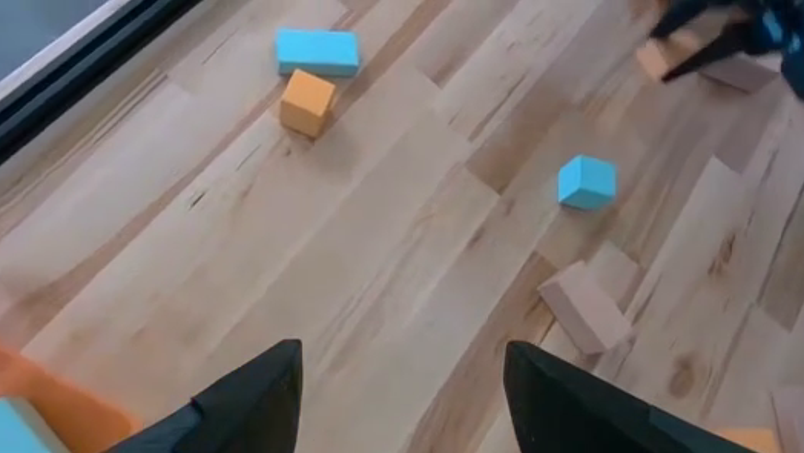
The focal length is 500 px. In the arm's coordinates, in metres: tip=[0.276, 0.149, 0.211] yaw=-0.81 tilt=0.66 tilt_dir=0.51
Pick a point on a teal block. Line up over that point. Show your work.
Teal block: at (321, 52)
Going straight down, the gripper lands at: (319, 407)
Gap right in the picture ≈ -0.006 m
Gap up in the picture ≈ 0.257 m
Picture right, in the arm's axes = (cos(yaw), sin(yaw)) = (cos(-0.81), sin(-0.81)) = (0.689, -0.724)
Picture up, in the arm's axes = (-sin(yaw), cos(yaw)) = (0.724, 0.689)
Move = gap right × picture right + gap up × picture up = -0.006 × (0.689, -0.724) + 0.257 × (0.724, 0.689) = (0.182, 0.181) m
Target = tip + move = (0.276, 0.149) + (0.182, 0.181) = (0.458, 0.330) m
Distance to move = √(0.182² + 0.181²) = 0.257 m
Lined up to begin with (within 0.02 m)? 0.257 ≥ 0.02, so no
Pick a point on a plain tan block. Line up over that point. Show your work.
Plain tan block: at (586, 312)
Going straight down, the gripper lands at: (319, 407)
Gap right in the picture ≈ 0.186 m
Gap up in the picture ≈ 0.065 m
Picture right, in the arm's axes = (cos(yaw), sin(yaw)) = (cos(-0.81), sin(-0.81)) = (0.689, -0.724)
Picture up, in the arm's axes = (-sin(yaw), cos(yaw)) = (0.724, 0.689)
Move = gap right × picture right + gap up × picture up = 0.186 × (0.689, -0.724) + 0.065 × (0.724, 0.689) = (0.175, -0.090) m
Target = tip + move = (0.276, 0.149) + (0.175, -0.090) = (0.451, 0.059) m
Distance to move = √(0.175² + (-0.090)²) = 0.197 m
Lined up to begin with (within 0.02 m)? 0.197 ≥ 0.02, so no
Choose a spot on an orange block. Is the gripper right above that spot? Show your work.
Orange block: at (310, 91)
Going straight down, the gripper lands at: (319, 407)
Gap right in the picture ≈ -0.014 m
Gap up in the picture ≈ 0.213 m
Picture right, in the arm's axes = (cos(yaw), sin(yaw)) = (cos(-0.81), sin(-0.81)) = (0.689, -0.724)
Picture up, in the arm's axes = (-sin(yaw), cos(yaw)) = (0.724, 0.689)
Move = gap right × picture right + gap up × picture up = -0.014 × (0.689, -0.724) + 0.213 × (0.724, 0.689) = (0.145, 0.157) m
Target = tip + move = (0.276, 0.149) + (0.145, 0.157) = (0.421, 0.306) m
Distance to move = √(0.145² + 0.157²) = 0.214 m
Lined up (within 0.02 m)? 0.214 ≥ 0.02, so no
